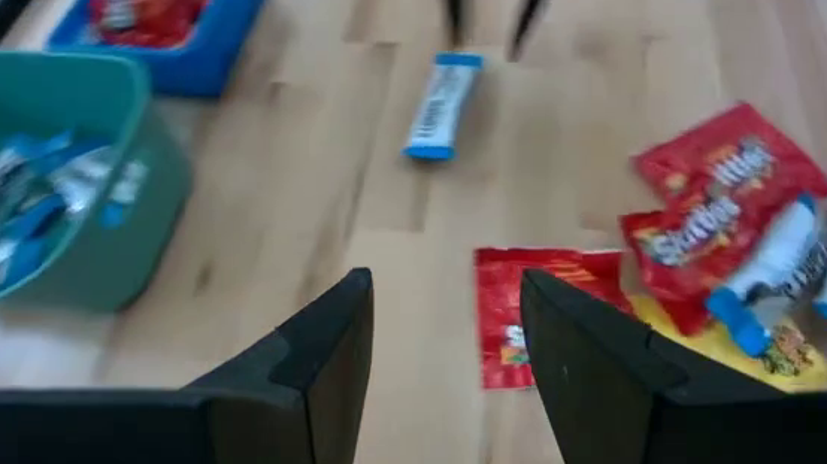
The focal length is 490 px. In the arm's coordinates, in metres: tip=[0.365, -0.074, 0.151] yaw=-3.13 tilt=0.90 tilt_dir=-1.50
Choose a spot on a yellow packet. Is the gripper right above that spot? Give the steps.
Yellow packet: at (793, 366)
Spot straight below the gripper: (453, 403)
Error right in the picture ~ 0.155 m
Error up in the picture ~ 0.009 m
Picture right, in the arm's axes = (cos(yaw), sin(yaw)) = (cos(-3.13), sin(-3.13)) = (-1.000, -0.012)
Picture up, in the arm's axes = (-sin(yaw), cos(yaw)) = (0.012, -1.000)
Move = error right * picture right + error up * picture up = 0.155 * (-1.000, -0.012) + 0.009 * (0.012, -1.000) = (-0.155, -0.011) m
New position = tip + move = (0.365, -0.074) + (-0.155, -0.011) = (0.210, -0.085) m
Length of the move = sqrt((-0.155)**2 + (-0.011)**2) = 0.155 m
Lined up (within 0.02 m)? 0.155 >= 0.02, so no
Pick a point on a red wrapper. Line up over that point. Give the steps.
Red wrapper: at (587, 269)
Spot straight below the gripper: (453, 403)
Error right in the picture ~ 0.070 m
Error up in the picture ~ 0.056 m
Picture right, in the arm's axes = (cos(yaw), sin(yaw)) = (cos(-3.13), sin(-3.13)) = (-1.000, -0.012)
Picture up, in the arm's axes = (-sin(yaw), cos(yaw)) = (0.012, -1.000)
Move = error right * picture right + error up * picture up = 0.070 * (-1.000, -0.012) + 0.056 * (0.012, -1.000) = (-0.069, -0.057) m
New position = tip + move = (0.365, -0.074) + (-0.069, -0.057) = (0.296, -0.131) m
Length of the move = sqrt((-0.069)**2 + (-0.057)**2) = 0.089 m
Lined up before moving (within 0.02 m)? 0.089 >= 0.02, so no
